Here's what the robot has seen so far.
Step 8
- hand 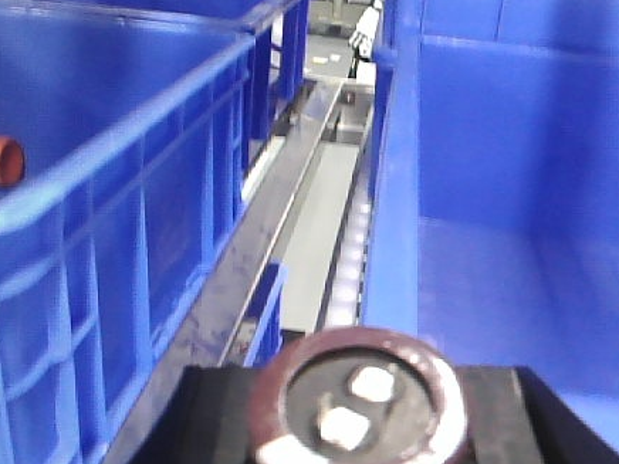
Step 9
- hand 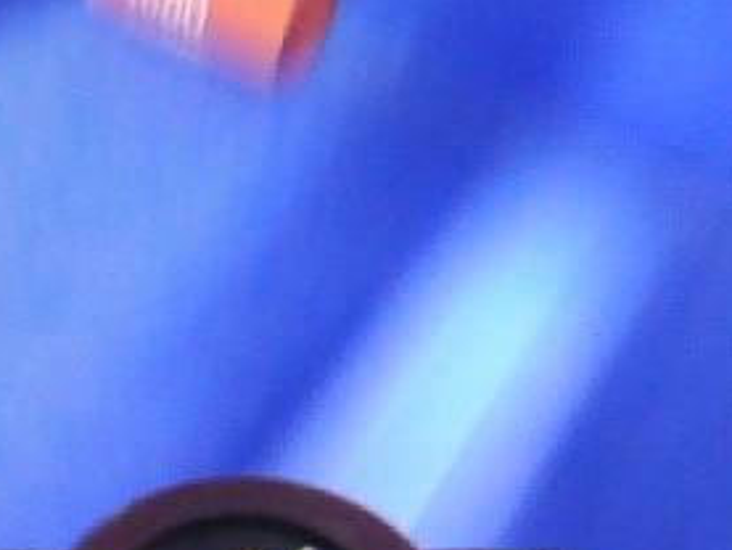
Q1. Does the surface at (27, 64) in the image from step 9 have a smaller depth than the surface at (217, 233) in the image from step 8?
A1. Yes.

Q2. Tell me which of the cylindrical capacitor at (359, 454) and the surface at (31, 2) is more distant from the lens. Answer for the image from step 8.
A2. The surface at (31, 2).

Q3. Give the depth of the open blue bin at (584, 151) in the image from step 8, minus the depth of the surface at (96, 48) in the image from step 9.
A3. 11.9 cm.

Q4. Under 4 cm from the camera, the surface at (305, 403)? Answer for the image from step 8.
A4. No.

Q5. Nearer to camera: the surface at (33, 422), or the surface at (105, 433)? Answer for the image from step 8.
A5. The surface at (33, 422).

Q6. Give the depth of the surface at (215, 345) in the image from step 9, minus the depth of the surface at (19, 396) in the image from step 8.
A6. 7.8 cm.

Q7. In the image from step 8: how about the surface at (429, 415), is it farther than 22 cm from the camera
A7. No.

